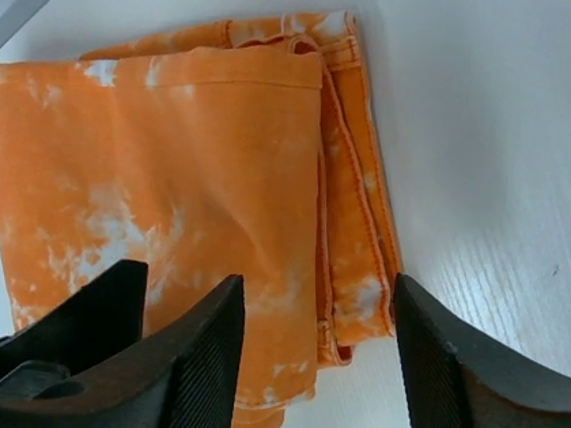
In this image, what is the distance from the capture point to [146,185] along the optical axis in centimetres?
33.9

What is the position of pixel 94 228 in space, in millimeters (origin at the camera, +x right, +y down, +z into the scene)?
(-133, 10, 382)

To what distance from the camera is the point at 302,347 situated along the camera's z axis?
255mm

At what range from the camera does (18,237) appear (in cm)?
40.7

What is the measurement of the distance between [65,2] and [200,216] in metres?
0.230

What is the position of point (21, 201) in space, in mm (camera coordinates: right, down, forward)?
(-194, -9, 405)

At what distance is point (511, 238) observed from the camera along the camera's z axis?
9.44 inches

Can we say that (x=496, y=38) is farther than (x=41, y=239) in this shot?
No

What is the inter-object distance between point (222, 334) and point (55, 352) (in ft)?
0.535

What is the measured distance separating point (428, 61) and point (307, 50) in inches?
2.33

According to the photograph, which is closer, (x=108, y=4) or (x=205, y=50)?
(x=205, y=50)

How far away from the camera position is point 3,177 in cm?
40.9

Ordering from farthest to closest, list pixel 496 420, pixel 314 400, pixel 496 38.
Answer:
pixel 314 400 → pixel 496 38 → pixel 496 420

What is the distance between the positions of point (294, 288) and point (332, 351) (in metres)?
0.056

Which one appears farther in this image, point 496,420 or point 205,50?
point 205,50

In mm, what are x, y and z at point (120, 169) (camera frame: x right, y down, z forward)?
(-109, -30, 360)

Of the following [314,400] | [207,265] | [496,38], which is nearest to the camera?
[496,38]

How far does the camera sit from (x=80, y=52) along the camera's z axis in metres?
0.410

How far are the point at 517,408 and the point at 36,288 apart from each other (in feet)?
1.337

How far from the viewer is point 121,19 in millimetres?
373

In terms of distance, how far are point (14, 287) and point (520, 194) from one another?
0.364m

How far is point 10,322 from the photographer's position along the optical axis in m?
0.595

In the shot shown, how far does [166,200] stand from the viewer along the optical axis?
12.76 inches
